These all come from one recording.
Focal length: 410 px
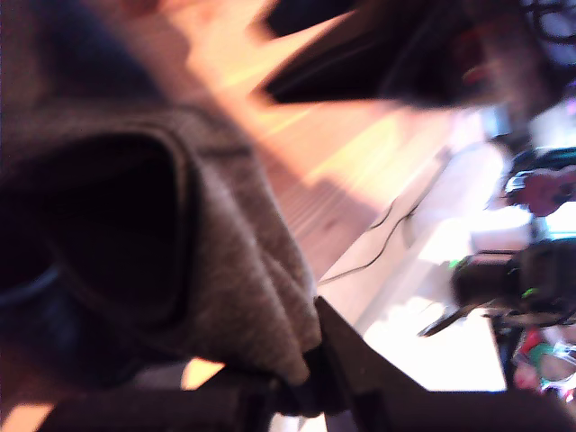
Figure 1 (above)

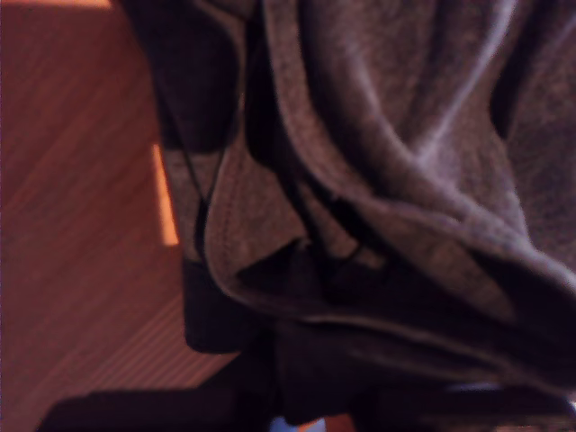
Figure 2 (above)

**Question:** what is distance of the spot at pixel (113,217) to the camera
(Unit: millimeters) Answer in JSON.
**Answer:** {"answer_mm": 114}

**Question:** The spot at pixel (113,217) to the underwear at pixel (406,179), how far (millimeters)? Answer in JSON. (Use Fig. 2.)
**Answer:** {"answer_mm": 79}

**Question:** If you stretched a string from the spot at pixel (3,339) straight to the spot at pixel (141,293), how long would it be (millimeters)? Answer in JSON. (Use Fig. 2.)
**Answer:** {"answer_mm": 46}

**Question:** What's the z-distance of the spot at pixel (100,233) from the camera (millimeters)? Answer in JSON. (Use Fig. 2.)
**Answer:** {"answer_mm": 116}

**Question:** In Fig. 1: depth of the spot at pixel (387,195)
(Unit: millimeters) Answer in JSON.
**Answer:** {"answer_mm": 446}

